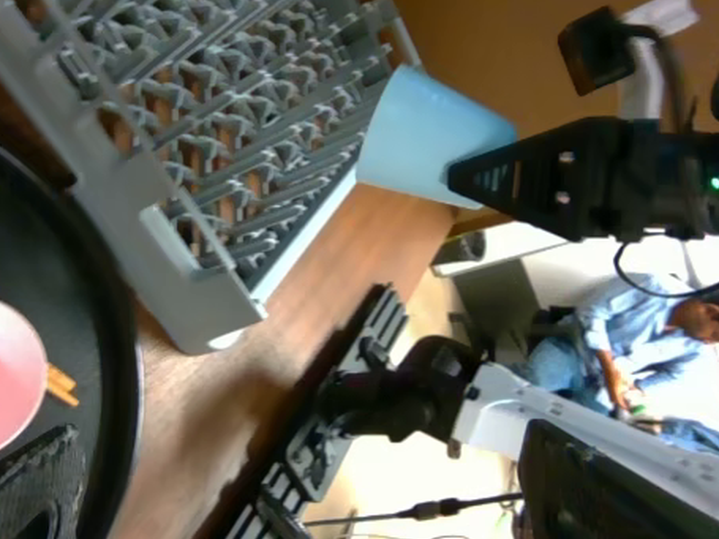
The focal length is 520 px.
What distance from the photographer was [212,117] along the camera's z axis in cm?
48.6

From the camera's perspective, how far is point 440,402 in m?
0.448

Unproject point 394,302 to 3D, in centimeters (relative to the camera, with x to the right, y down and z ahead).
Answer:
(4.3, 4.3, 68.3)

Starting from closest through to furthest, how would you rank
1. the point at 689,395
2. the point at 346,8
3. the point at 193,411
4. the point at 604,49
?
the point at 604,49
the point at 193,411
the point at 346,8
the point at 689,395

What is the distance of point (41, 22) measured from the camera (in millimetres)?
300

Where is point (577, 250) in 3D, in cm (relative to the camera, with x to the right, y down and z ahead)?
(104.7, -9.2, 260.5)

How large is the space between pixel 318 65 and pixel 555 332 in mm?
2345

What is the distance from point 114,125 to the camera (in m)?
0.328

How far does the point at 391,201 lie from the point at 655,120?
497mm

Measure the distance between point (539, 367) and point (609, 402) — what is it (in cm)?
32.1

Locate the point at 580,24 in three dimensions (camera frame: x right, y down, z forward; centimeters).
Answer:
(12.5, -14.0, 30.4)

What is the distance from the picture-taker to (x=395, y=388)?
18.52 inches

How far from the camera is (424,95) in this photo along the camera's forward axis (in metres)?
0.324

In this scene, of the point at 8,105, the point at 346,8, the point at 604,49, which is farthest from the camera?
the point at 346,8

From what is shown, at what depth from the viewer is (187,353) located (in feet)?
1.369

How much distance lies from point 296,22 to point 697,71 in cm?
51.2

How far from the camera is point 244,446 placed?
17.86 inches

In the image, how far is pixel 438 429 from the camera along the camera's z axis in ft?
1.490

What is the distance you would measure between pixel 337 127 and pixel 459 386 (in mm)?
367

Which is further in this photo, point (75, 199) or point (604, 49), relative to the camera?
point (75, 199)

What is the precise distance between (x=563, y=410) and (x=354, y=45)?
521mm

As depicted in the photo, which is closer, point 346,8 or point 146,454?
point 146,454

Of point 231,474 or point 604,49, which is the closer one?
point 604,49
